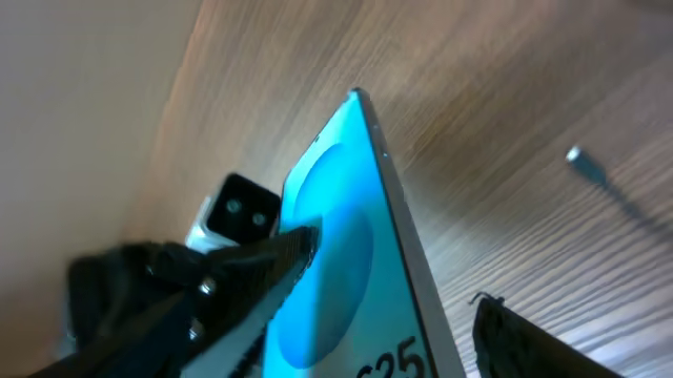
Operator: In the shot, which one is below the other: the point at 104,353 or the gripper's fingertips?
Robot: the point at 104,353
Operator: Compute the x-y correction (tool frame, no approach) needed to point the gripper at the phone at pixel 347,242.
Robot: right: 0.5 cm / up: 0.9 cm
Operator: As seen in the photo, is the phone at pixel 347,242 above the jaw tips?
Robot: yes
